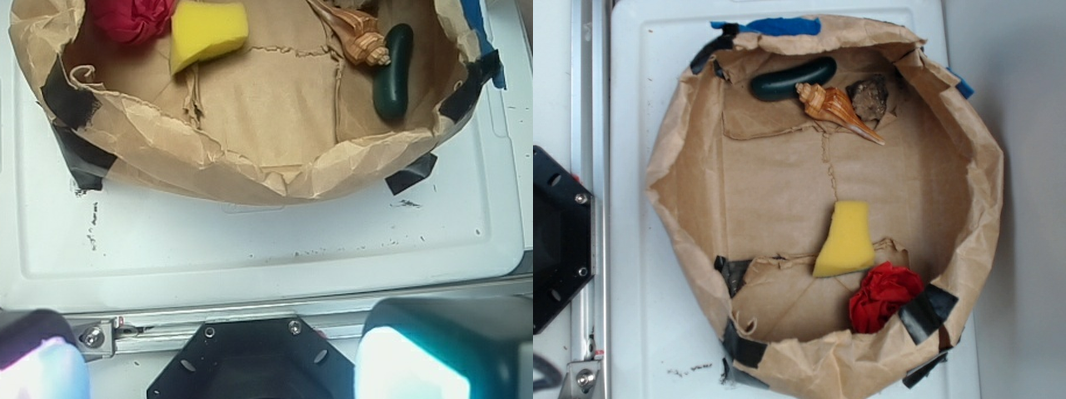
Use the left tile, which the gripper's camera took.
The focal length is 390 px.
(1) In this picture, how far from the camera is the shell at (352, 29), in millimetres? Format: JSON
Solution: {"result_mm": 281}
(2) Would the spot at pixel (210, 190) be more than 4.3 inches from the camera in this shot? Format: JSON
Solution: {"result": true}
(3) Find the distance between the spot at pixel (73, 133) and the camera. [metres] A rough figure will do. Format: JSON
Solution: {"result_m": 0.18}
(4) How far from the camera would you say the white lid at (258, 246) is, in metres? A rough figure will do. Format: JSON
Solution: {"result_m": 0.29}
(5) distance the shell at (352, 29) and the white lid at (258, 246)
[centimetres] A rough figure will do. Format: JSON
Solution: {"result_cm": 17}
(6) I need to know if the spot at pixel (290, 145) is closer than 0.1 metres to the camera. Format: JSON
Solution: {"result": false}
